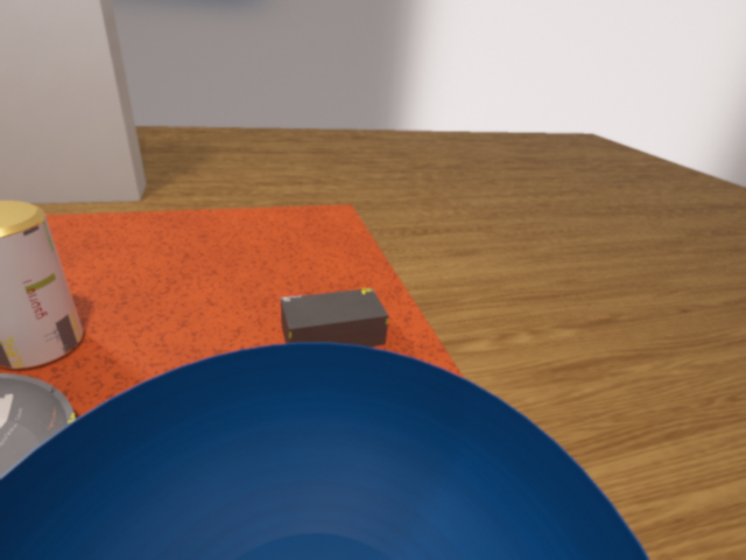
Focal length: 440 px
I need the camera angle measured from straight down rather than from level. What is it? 59°.
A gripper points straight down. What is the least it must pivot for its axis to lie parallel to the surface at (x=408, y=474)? 40°.
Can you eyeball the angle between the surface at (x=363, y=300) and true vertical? 90°.
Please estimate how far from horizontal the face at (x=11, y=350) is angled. 90°.
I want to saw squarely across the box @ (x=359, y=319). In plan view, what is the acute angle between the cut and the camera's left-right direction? 69°.
